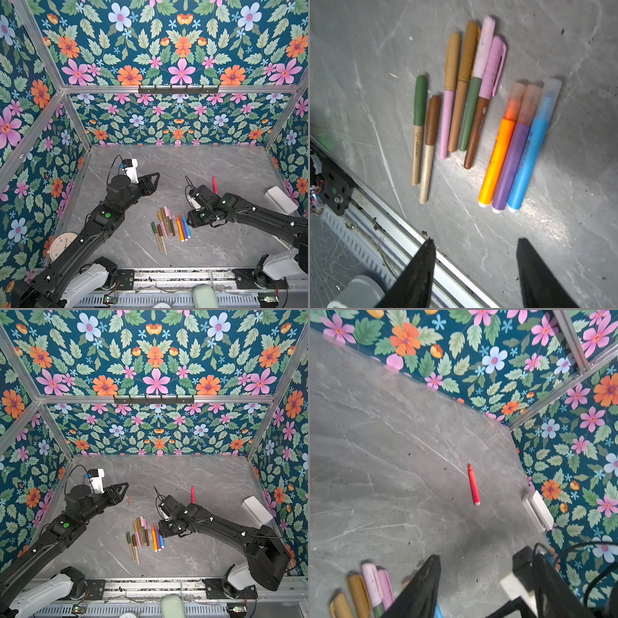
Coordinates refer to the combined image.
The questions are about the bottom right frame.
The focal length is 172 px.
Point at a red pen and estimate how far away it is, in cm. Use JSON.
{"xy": [473, 484], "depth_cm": 50.1}
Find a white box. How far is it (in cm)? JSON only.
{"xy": [538, 509], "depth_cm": 66.4}
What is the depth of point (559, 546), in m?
0.750
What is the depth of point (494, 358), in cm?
56.9
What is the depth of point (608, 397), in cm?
67.0
